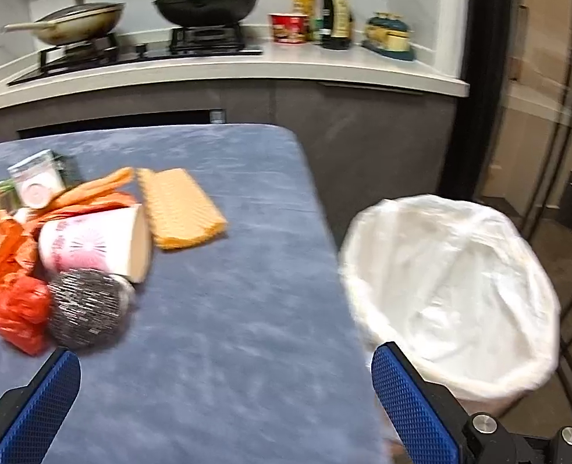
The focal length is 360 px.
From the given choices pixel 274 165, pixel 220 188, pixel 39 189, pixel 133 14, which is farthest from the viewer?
pixel 133 14

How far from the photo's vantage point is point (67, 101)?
0.75m

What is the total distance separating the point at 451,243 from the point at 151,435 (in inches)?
15.14

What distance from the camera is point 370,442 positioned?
7.73 inches

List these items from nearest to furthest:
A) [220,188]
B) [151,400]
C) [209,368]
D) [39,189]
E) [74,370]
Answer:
[74,370] < [151,400] < [209,368] < [39,189] < [220,188]

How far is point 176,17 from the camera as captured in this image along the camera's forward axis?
858 millimetres

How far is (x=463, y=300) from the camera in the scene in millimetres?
444

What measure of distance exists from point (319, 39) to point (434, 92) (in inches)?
17.40

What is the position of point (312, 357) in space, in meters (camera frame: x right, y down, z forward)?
(0.021, 0.089, 0.246)

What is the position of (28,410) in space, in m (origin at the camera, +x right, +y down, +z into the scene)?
(-0.062, 0.044, 0.064)

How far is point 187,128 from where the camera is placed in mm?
582

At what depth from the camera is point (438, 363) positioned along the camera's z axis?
475 mm

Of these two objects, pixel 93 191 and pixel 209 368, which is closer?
pixel 209 368

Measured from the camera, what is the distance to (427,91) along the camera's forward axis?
2.758 ft

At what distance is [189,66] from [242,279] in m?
0.64

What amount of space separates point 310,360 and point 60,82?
2.855ft

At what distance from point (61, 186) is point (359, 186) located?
32.90 inches

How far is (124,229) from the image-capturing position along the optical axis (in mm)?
261

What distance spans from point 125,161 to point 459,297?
1.638 ft

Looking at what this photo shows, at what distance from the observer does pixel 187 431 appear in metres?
0.19

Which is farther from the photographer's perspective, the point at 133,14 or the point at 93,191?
the point at 133,14

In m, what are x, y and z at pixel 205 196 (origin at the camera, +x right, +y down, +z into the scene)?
(-0.083, -0.038, 0.369)

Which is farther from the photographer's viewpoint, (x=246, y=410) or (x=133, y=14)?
(x=133, y=14)
